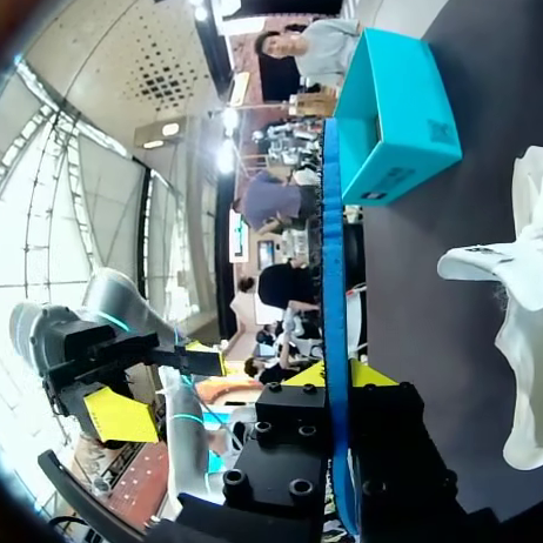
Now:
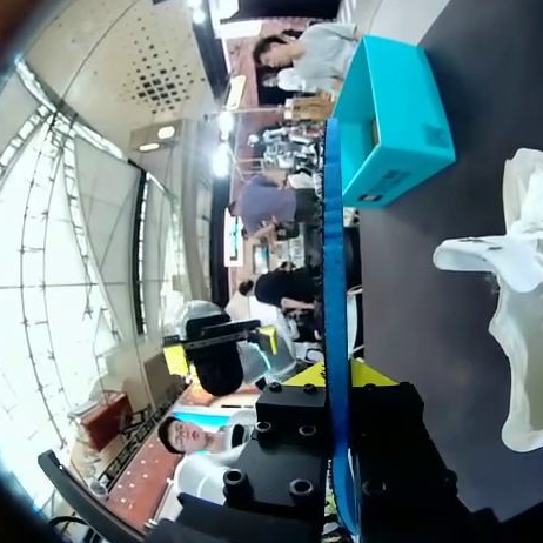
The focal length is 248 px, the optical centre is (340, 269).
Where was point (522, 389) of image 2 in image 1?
[527, 404]
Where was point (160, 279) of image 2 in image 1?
[165, 275]
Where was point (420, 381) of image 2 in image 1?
[421, 382]
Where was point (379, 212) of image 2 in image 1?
[382, 209]
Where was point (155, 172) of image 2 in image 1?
[160, 169]
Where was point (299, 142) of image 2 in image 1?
[303, 138]
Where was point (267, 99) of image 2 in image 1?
[271, 95]
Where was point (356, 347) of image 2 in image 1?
[360, 345]
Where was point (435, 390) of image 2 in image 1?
[438, 394]
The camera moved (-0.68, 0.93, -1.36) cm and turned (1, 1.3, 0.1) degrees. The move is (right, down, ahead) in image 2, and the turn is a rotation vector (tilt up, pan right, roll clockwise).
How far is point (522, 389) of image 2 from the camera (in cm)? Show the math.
Same point in image 1: (527, 404)
Lens distortion: too large to triangulate
Estimated depth ≈ 16.1 cm
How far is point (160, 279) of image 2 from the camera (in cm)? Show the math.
Same point in image 1: (165, 275)
Lens distortion: too large to triangulate
Estimated depth ≈ 511.6 cm
